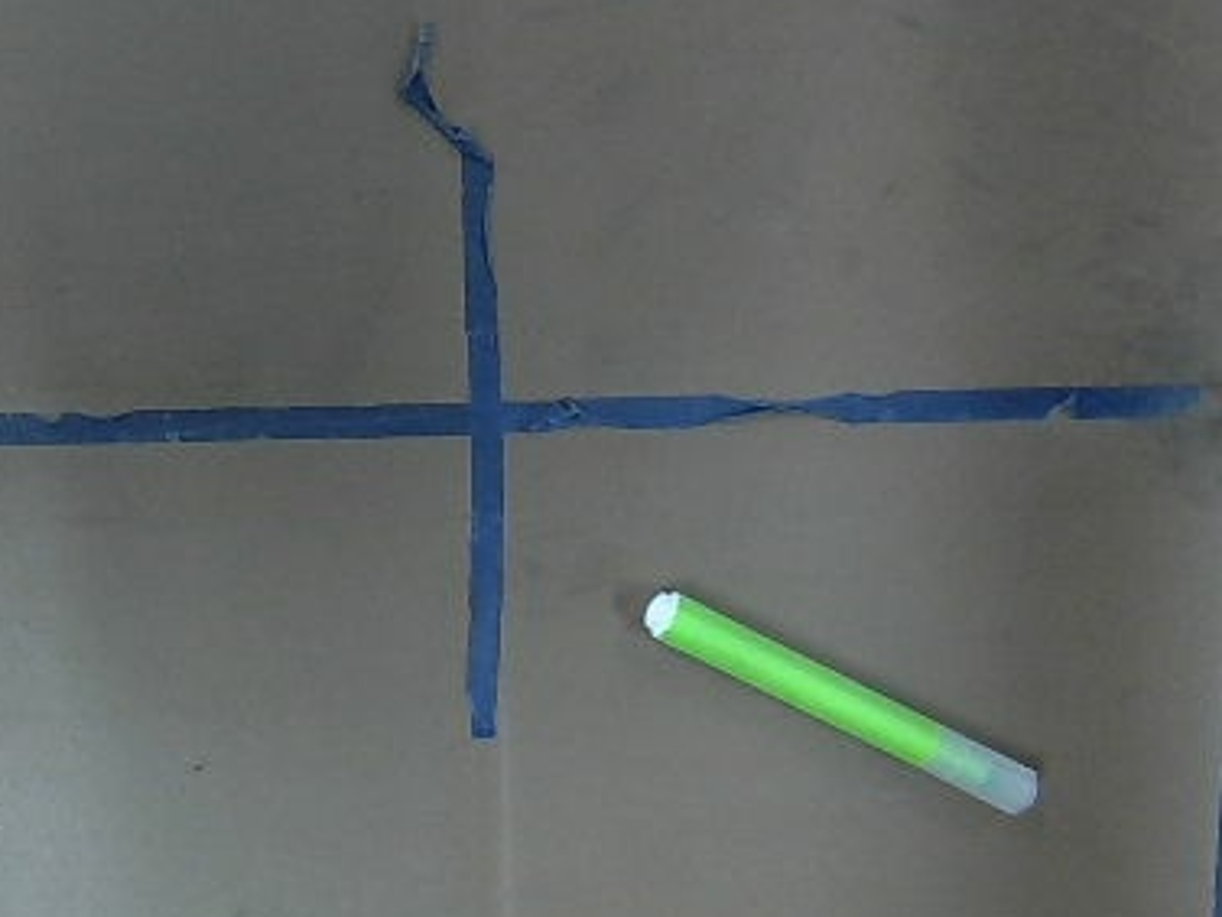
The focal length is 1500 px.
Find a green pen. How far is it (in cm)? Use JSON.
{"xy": [687, 625], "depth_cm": 46.2}
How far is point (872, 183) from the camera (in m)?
0.457
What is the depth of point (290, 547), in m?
0.472
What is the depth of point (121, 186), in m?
0.459
